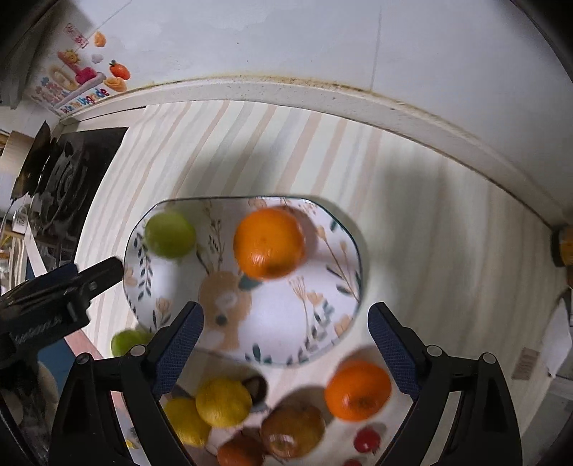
Find the true width of the orange at [269, 238]. Use cm. Roughly is fine. Answer: 6cm
Say which is nearer to the lens: the brownish mottled fruit at [291, 432] or the floral oval plate at [285, 321]. Answer: the brownish mottled fruit
Give me the depth of the orange at [269, 238]. Use cm. Roughly is fine. Answer: 17cm
